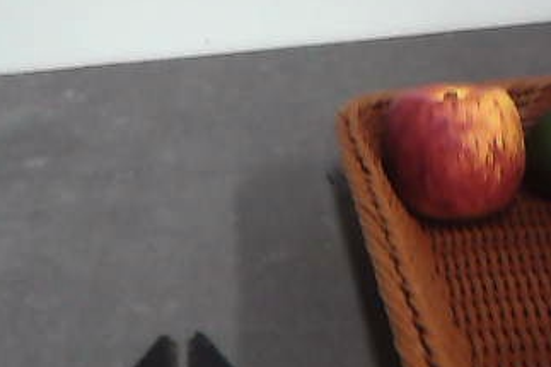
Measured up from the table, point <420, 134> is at 65 mm.
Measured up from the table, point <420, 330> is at 55 mm.
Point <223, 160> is 0 mm above the table.
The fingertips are 156 mm off the table.
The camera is 238 mm above the table.
